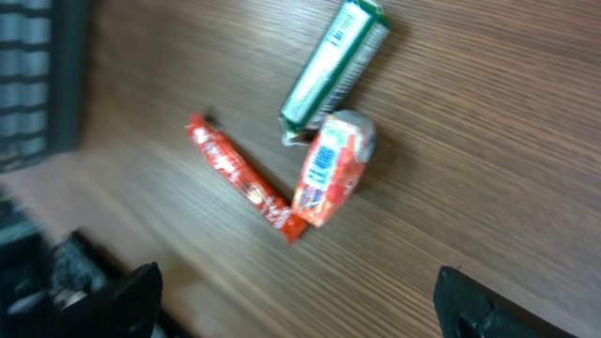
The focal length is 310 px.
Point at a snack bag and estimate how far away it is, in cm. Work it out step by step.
Pixel: (341, 148)
Edge pixels: (307, 155), (358, 180)
Size in pixels = √((358 − 307)² + (180 − 155)²) = 57 px
Real size ≈ 3.6 cm
Distance from the camera = focal length × real size ÷ size in pixels = 310 × 3.6 ÷ 57 = 19.6 cm
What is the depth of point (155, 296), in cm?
9.1
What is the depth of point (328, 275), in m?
0.27
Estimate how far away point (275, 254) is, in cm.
29.2
